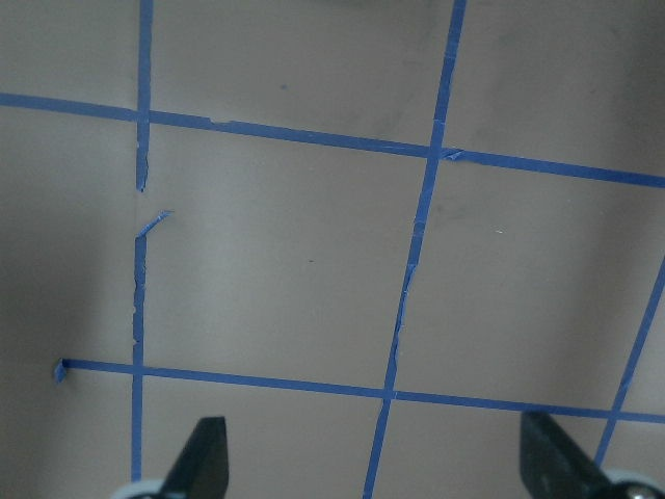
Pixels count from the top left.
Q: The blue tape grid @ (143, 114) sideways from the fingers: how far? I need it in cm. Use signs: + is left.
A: 16.9
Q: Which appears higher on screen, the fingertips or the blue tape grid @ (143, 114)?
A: the blue tape grid @ (143, 114)
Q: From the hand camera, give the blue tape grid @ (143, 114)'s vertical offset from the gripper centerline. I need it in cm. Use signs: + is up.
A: 14.4
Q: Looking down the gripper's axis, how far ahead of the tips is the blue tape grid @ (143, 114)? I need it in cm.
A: 24.5
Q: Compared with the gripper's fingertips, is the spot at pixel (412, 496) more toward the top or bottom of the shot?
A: bottom
